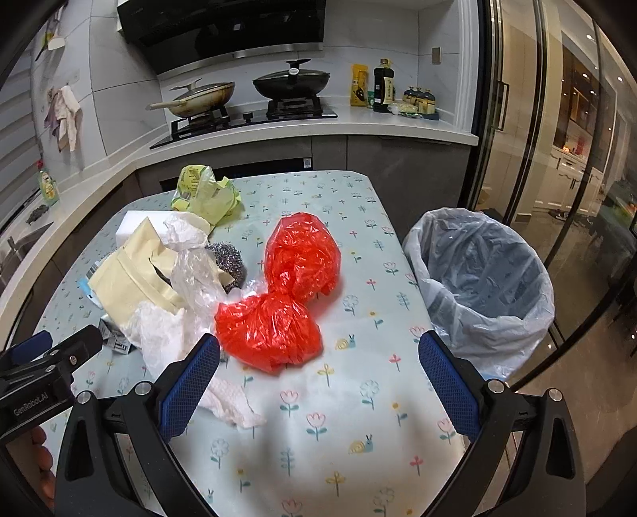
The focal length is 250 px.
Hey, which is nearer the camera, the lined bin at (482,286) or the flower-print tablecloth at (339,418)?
the flower-print tablecloth

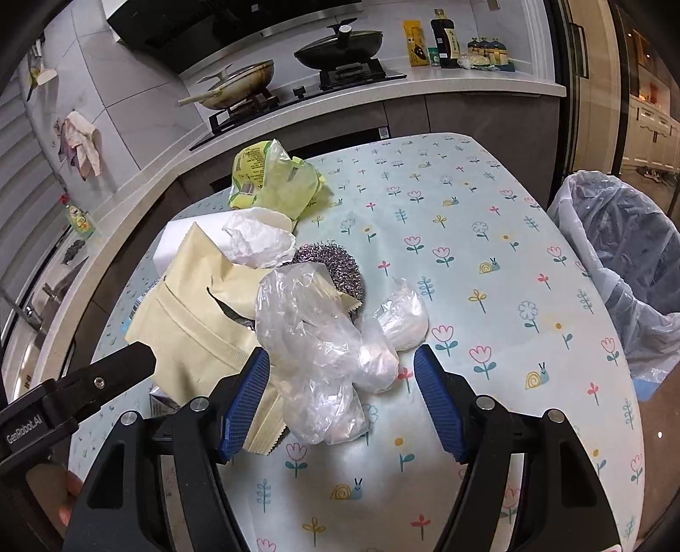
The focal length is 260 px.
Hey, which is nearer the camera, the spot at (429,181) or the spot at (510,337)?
the spot at (510,337)

